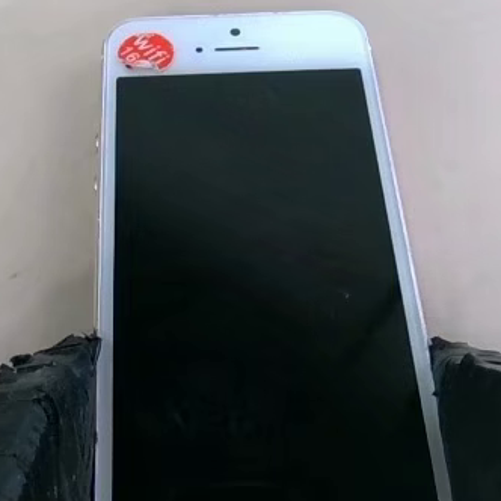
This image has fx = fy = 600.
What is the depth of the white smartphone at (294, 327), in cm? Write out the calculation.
Physical size ≈ 5.3 cm
Opposite edges: (99, 336), (423, 322)
Size in pixels = sqrt((423 - 99)^2 + (336 - 322)^2) = 324 px
Depth = focal length * physical size / size in pixels = 600 * 5.3 / 324 = 9.8 cm
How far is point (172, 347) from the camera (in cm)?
9.7
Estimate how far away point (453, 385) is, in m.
0.089
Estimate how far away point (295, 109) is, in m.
0.116
